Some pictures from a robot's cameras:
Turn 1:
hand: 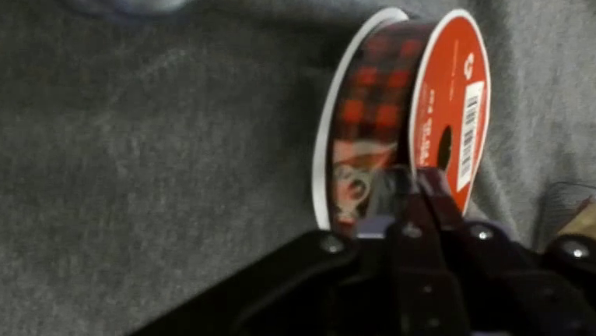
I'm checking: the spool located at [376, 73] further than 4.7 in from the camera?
yes
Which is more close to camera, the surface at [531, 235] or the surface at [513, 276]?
the surface at [513, 276]
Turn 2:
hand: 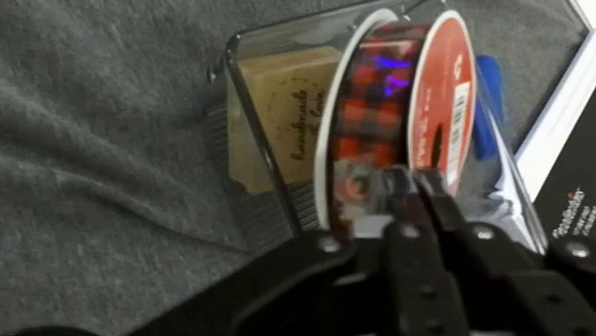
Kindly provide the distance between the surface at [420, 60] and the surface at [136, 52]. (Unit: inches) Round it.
5 in
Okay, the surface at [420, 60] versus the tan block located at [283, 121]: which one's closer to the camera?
the surface at [420, 60]
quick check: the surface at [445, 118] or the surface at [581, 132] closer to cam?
the surface at [445, 118]
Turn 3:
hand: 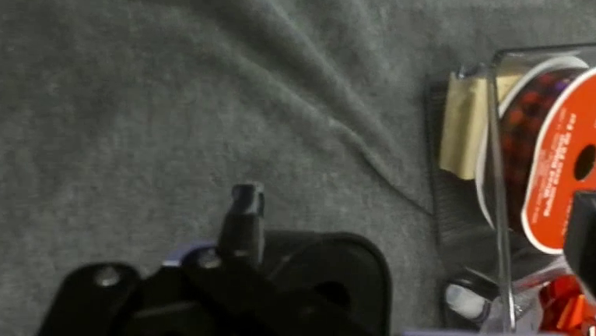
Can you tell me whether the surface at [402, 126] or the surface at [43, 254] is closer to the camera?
the surface at [43, 254]
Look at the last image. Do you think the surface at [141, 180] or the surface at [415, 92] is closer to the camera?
the surface at [141, 180]
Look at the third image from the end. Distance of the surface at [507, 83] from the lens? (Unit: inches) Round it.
11 in
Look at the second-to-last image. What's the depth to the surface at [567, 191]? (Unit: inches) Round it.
14 in
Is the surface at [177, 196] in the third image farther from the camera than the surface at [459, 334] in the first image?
yes
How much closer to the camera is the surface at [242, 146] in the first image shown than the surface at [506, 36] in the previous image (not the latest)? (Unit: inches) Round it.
6 in
